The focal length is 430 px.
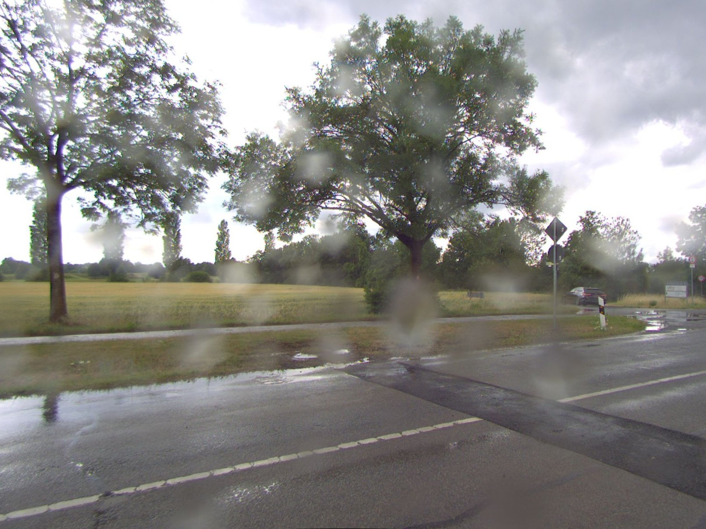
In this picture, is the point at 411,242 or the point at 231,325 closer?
the point at 231,325

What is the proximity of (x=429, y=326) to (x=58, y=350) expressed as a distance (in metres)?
9.42

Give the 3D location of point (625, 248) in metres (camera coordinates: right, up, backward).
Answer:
(34.08, 1.93, -54.85)

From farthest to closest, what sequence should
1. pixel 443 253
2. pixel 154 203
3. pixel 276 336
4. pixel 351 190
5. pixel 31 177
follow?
pixel 443 253 > pixel 351 190 > pixel 154 203 > pixel 31 177 > pixel 276 336

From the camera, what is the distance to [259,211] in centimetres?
1676

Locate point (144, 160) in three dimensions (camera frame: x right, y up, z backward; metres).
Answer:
(-5.69, 2.74, -11.82)

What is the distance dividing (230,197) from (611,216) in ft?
180

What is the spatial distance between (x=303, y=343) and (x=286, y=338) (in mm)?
471

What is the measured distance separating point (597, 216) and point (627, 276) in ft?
27.0

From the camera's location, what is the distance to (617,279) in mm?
53492

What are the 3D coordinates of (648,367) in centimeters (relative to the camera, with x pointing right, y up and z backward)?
(489, -164, -725)

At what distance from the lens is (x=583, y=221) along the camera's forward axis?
54.9 metres

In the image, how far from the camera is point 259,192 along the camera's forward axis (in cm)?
1873

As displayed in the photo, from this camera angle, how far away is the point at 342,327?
1242 cm

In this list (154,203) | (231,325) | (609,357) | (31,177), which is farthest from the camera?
(154,203)

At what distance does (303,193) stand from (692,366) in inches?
552

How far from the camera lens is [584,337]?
1146cm

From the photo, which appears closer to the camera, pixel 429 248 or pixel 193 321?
pixel 193 321

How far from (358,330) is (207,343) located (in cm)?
409

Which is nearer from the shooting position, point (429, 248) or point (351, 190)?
point (351, 190)

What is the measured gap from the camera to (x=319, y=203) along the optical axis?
780 inches

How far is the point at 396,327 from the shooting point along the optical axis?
12.8m

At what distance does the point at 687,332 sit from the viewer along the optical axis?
1229 centimetres
